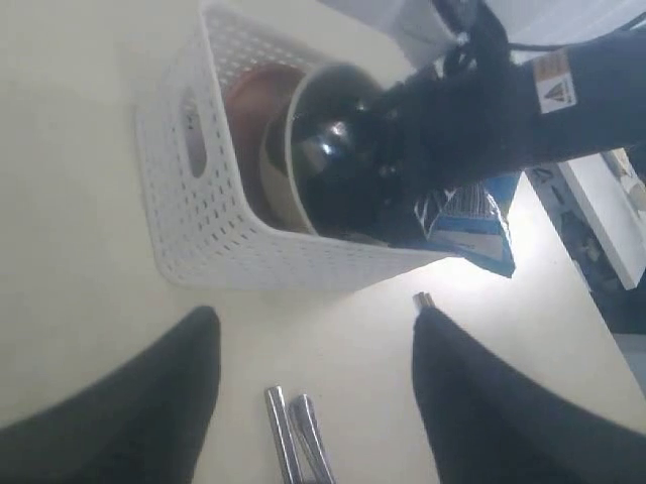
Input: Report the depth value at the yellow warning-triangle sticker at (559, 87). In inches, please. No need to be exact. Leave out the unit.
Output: 9
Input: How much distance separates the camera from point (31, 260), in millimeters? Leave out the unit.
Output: 231
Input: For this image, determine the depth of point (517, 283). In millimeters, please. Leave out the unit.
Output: 660
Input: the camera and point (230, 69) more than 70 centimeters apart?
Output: nope
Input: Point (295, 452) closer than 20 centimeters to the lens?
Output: nope
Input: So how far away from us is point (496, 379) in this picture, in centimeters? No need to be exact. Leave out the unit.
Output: 8
